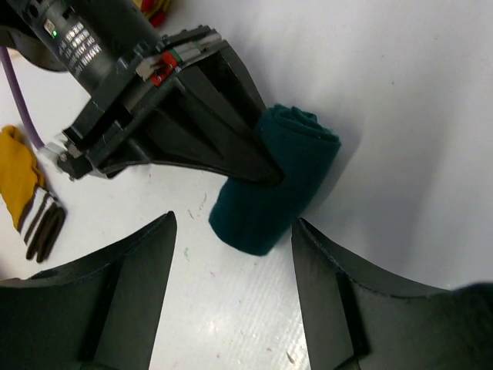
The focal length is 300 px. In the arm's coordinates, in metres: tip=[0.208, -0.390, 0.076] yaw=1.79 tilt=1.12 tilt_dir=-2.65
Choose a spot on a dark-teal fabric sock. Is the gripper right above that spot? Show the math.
Dark-teal fabric sock: pixel (250, 216)
Where the gripper would land: (268, 226)
Error right in the picture: about -0.009 m
Error up in the picture: about 0.006 m
Picture right, in the arm's axes = (cos(yaw), sin(yaw)) = (cos(1.79), sin(1.79)) = (-0.217, 0.976)
Picture up, in the arm's axes = (-sin(yaw), cos(yaw)) = (-0.976, -0.217)
Move = error right * picture right + error up * picture up = -0.009 * (-0.217, 0.976) + 0.006 * (-0.976, -0.217) = (-0.004, -0.010) m
Target = tip + move = (0.208, -0.390) + (-0.004, -0.010) = (0.204, -0.400) m
Length of the move = sqrt((-0.004)^2 + (-0.010)^2) = 0.011 m
Lined up (within 0.02 m)? 0.011 < 0.02, so yes
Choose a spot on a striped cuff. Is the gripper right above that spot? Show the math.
Striped cuff: pixel (43, 215)
Where the gripper would land: (268, 226)
Error right in the picture: about -0.283 m
Error up in the picture: about 0.014 m
Picture right, in the arm's axes = (cos(yaw), sin(yaw)) = (cos(1.79), sin(1.79)) = (-0.217, 0.976)
Picture up, in the arm's axes = (-sin(yaw), cos(yaw)) = (-0.976, -0.217)
Move = error right * picture right + error up * picture up = -0.283 * (-0.217, 0.976) + 0.014 * (-0.976, -0.217) = (0.048, -0.279) m
Target = tip + move = (0.208, -0.390) + (0.048, -0.279) = (0.256, -0.669) m
Length of the move = sqrt(0.048^2 + (-0.279)^2) = 0.283 m
Lined up (within 0.02 m)? 0.283 >= 0.02, so no
